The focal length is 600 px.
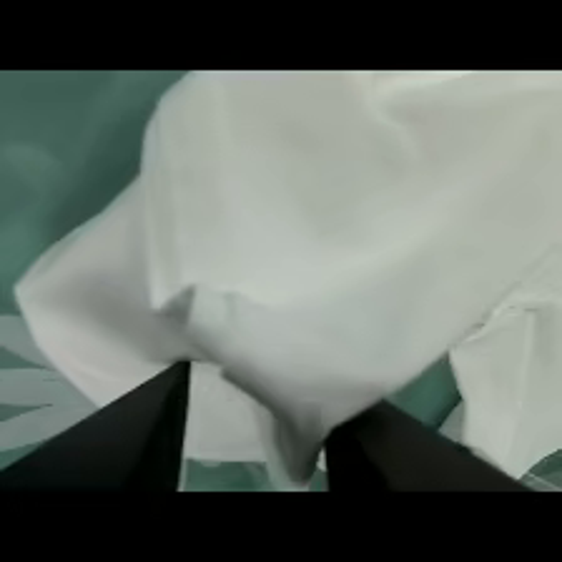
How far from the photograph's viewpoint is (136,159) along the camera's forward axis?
0.634 ft

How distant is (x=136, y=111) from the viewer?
0.617 feet

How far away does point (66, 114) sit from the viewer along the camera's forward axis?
177 mm

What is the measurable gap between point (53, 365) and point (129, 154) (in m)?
0.07

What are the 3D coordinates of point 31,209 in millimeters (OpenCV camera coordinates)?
(-69, -24, 180)

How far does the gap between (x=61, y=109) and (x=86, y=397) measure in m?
0.10

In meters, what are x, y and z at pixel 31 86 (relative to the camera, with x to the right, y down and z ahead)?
(-0.065, -0.058, 0.170)

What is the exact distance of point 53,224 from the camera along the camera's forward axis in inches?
7.31

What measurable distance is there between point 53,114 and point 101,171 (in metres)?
0.02

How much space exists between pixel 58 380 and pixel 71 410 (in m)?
0.01

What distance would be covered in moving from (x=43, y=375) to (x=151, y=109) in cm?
9.5

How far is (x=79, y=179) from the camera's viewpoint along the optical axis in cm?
18.5

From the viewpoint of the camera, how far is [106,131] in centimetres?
18.6

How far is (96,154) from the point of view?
186 millimetres

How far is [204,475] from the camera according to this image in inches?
10.26

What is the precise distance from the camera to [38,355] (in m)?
0.20

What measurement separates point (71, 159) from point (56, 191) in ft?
0.04

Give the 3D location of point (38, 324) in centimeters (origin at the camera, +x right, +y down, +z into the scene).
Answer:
(-7.2, 1.1, 19.6)
